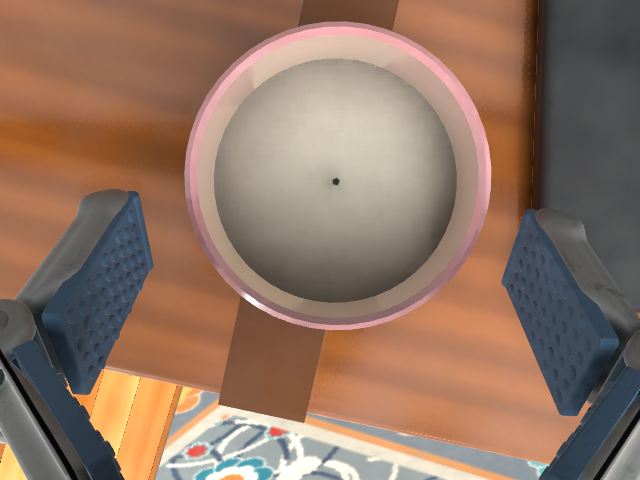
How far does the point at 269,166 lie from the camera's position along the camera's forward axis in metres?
0.143

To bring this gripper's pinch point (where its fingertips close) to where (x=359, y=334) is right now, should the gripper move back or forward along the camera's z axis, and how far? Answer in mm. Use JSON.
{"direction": "forward", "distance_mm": 71}

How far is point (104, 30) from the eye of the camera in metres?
0.199

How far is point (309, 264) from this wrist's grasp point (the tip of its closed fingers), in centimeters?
1.3

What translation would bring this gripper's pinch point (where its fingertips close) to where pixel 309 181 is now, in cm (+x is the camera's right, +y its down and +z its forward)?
(-0.6, -1.5, 0.7)

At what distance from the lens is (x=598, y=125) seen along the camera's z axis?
0.189 meters

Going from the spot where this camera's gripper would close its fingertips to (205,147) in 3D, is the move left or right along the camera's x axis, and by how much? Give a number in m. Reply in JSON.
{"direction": "left", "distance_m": 0.031}

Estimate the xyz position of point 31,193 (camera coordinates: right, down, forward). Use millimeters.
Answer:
(-114, -18, 203)

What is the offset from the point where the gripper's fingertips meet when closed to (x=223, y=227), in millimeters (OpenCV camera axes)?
(-30, -2, 8)

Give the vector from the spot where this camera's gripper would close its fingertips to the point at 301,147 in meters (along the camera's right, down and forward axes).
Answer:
(-0.008, -0.025, 0.006)

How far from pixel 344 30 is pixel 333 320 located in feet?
0.227

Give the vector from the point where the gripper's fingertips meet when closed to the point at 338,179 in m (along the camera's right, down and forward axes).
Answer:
(0.002, -0.015, -0.001)

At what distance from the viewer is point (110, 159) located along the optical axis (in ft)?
0.665

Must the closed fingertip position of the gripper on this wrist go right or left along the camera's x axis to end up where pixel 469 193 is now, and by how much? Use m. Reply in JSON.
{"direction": "right", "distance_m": 0.035}

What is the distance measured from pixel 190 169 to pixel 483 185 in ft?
0.231

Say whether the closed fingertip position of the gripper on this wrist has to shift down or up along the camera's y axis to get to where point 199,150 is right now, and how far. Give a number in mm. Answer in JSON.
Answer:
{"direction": "up", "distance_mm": 20}

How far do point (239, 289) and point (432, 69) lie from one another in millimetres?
70

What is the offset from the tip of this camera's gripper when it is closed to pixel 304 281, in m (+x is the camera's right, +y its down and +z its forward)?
(-0.007, 0.013, 0.009)

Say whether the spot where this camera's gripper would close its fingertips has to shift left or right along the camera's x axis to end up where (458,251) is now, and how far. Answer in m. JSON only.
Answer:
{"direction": "right", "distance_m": 0.031}

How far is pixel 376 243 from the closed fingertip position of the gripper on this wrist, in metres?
0.016
